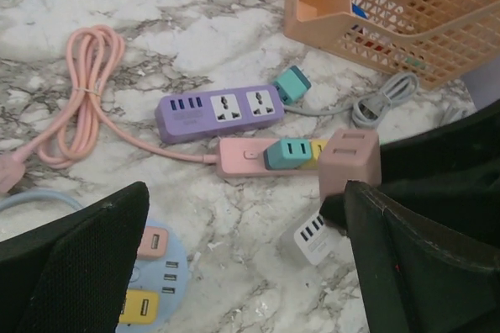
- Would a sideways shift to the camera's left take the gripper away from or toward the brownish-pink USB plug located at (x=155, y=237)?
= toward
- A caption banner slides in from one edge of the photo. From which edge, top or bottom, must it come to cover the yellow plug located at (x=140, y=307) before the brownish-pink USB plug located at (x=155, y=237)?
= bottom
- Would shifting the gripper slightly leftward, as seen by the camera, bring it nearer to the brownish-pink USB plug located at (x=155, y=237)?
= yes
